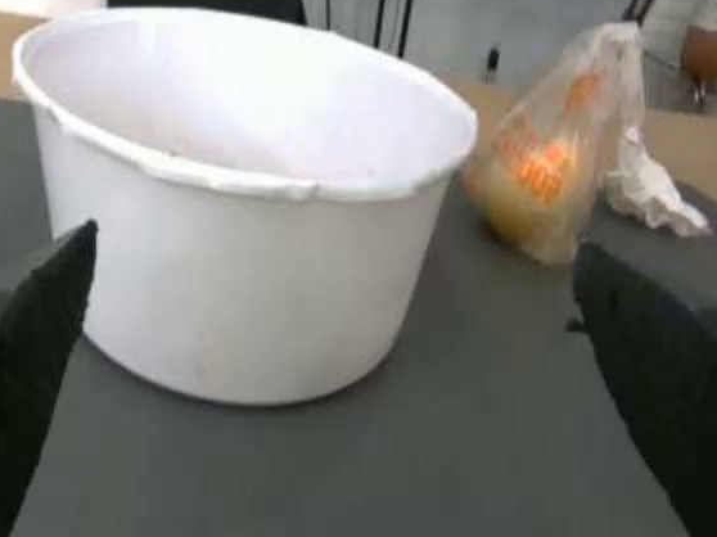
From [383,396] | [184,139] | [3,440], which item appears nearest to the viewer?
[3,440]

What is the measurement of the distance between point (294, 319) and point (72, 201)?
103 millimetres

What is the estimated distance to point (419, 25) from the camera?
3.09 meters

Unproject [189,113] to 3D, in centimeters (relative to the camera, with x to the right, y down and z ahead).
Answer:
(-11.2, -7.7, 40.3)

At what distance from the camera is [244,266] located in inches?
9.95

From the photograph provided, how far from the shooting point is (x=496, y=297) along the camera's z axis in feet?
1.36

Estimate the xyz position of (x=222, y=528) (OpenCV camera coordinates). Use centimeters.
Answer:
(-5.1, 7.4, 23.2)

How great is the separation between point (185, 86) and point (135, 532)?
247 mm

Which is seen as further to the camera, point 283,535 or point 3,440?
point 283,535

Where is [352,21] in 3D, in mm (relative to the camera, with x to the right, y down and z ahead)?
(-35, -877, 2961)

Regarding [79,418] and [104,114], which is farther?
[104,114]

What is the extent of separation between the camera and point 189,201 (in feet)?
0.78

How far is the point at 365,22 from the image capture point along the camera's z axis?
2.98 meters

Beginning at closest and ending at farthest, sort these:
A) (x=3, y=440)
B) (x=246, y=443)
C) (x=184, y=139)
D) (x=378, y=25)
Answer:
(x=3, y=440), (x=246, y=443), (x=184, y=139), (x=378, y=25)

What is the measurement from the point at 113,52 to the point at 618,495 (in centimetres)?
33.0

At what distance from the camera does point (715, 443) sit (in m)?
0.10

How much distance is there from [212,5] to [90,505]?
1.646 feet

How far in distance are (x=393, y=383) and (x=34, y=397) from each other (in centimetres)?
23.9

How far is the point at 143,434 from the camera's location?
256mm

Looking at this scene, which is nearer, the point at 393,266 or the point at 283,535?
the point at 283,535

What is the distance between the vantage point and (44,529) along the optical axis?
0.21 m

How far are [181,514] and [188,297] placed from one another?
0.220 feet

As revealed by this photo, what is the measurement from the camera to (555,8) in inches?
126.98
